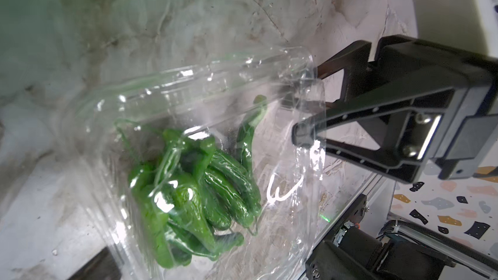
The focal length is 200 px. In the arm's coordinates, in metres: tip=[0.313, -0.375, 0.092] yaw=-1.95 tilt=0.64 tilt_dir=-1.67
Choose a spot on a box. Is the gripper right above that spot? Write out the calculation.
Box: at (283, 226)
Spot straight below the gripper: (166, 184)
Gap right in the image ~ 0.157 m
Gap up in the image ~ -0.112 m
Image right, in the arm's axes = (cos(yaw), sin(yaw)) = (cos(-1.95), sin(-1.95)) = (-0.370, -0.929)
Image up, in the arm's axes = (-sin(yaw), cos(yaw)) = (0.929, -0.370)
Move = gap right * image right + gap up * image up = 0.157 * (-0.370, -0.929) + (-0.112) * (0.929, -0.370) = (-0.162, -0.104) m
New position = tip + move = (0.313, -0.375) + (-0.162, -0.104) = (0.151, -0.479) m
Length of the move = sqrt((-0.162)**2 + (-0.104)**2) = 0.193 m
Lined up (within 0.02 m)? 0.193 >= 0.02, so no
